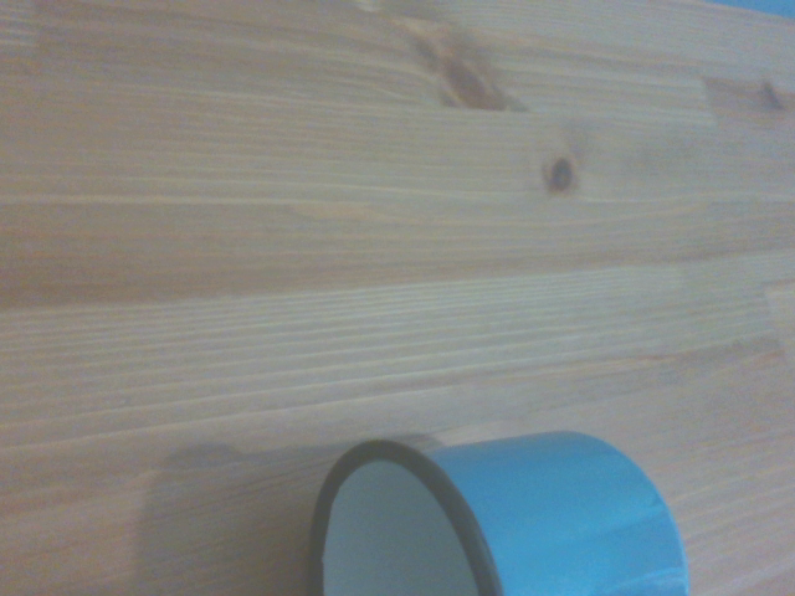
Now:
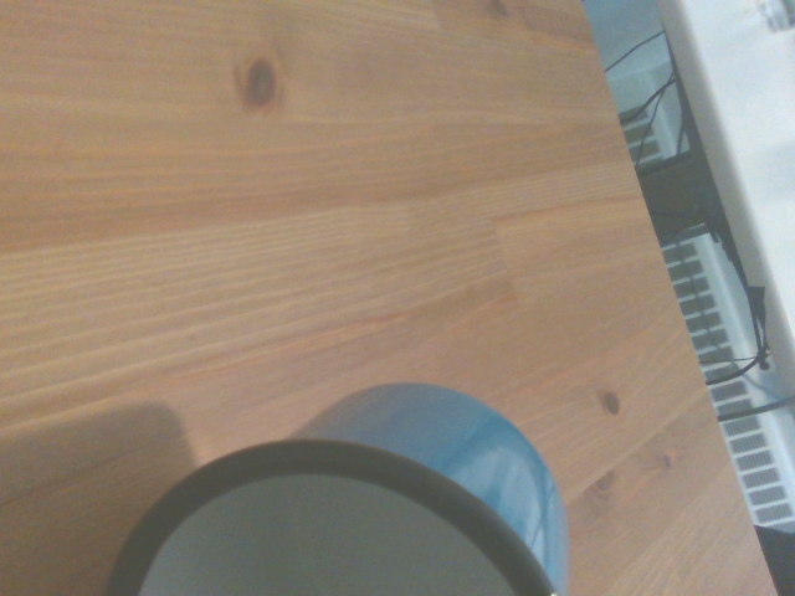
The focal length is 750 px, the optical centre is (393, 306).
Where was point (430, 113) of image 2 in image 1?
[703, 194]
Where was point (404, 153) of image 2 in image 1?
[677, 226]
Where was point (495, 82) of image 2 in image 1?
[768, 166]
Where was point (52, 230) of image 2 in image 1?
[424, 273]
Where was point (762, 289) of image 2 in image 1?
out of view
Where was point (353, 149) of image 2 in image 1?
[633, 223]
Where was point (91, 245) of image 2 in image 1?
[446, 284]
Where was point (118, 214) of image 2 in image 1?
[463, 265]
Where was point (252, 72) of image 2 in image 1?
[556, 168]
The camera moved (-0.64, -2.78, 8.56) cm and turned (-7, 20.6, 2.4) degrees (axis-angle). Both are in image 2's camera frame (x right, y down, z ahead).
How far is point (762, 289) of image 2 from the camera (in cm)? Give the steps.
In image 1: out of view, so can't triangulate
Estimated depth ≈ 62.0 cm
